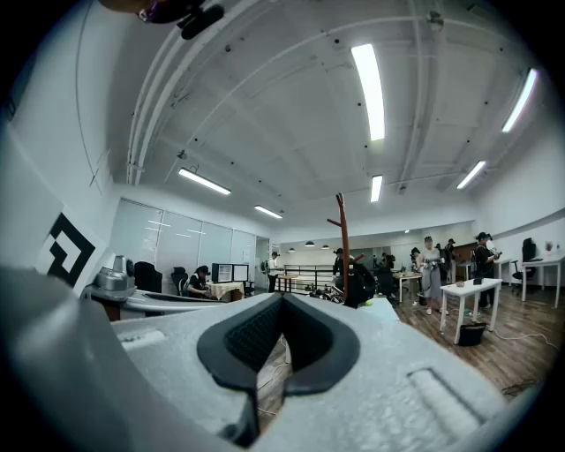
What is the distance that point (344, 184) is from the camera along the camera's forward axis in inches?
157.61

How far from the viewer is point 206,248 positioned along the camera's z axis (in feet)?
11.461

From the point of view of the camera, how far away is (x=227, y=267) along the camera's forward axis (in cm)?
322.0

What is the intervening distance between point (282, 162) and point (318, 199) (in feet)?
7.874

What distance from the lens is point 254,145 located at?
8.877ft

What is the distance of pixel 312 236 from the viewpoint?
17.911 ft

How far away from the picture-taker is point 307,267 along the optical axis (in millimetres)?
5389

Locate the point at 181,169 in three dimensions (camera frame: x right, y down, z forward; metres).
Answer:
(-1.944, -1.094, 2.060)

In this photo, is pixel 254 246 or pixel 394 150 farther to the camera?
pixel 254 246

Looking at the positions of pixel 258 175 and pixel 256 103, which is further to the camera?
pixel 258 175

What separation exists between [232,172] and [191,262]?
2.701m

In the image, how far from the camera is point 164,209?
2.720 metres

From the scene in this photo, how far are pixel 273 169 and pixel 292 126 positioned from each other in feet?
4.737

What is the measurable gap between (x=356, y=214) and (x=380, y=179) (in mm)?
2591

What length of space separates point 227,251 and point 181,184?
2.418 meters

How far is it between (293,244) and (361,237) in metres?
2.854

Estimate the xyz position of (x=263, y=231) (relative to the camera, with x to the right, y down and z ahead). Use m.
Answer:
(-0.872, 0.219, 5.665)

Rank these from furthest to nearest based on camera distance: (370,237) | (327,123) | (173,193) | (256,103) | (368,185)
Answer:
(370,237)
(368,185)
(173,193)
(327,123)
(256,103)

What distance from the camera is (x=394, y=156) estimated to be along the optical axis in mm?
2546

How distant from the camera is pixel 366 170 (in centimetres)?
325.7

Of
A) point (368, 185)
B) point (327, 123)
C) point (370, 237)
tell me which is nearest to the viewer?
point (327, 123)

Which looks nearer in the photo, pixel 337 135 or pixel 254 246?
pixel 337 135

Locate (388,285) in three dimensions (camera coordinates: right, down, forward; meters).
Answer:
(2.990, 1.682, 3.056)
